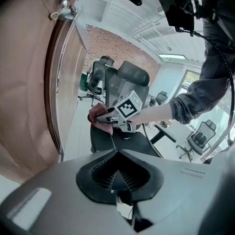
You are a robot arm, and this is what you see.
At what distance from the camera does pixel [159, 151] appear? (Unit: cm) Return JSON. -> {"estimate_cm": 123.7}
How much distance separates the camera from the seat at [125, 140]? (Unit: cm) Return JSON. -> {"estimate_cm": 57.8}
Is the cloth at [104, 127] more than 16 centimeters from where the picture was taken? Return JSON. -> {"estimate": true}
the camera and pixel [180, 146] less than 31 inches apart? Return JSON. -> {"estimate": false}
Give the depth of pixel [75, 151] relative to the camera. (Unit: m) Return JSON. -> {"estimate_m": 0.676}
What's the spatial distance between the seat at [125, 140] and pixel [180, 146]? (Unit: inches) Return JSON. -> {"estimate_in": 75.6}
